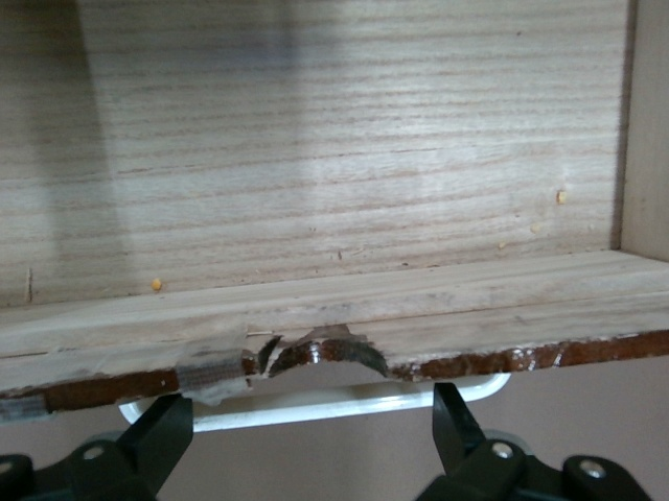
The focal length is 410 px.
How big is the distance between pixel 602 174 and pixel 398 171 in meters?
0.109

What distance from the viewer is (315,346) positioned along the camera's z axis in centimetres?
13.3

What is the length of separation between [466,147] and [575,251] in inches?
3.26

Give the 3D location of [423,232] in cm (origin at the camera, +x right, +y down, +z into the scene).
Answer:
(4.4, -1.2, 20.8)

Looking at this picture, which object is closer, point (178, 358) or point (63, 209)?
point (178, 358)

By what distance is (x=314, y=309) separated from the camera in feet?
0.537

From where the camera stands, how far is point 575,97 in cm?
20.3

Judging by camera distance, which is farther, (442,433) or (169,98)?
(169,98)

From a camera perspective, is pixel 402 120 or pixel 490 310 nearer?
pixel 490 310

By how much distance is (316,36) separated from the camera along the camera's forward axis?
0.618ft

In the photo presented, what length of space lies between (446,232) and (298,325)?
0.326 feet

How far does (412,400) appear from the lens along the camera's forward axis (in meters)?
0.188

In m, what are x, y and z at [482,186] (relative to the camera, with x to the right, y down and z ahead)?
(0.074, -0.035, 0.207)

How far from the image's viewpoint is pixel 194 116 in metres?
0.190

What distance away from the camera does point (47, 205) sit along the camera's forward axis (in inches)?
7.51

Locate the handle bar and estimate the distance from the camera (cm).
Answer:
(314, 403), 18.7 cm

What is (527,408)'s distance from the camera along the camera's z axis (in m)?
0.338

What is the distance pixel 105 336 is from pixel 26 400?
0.036m
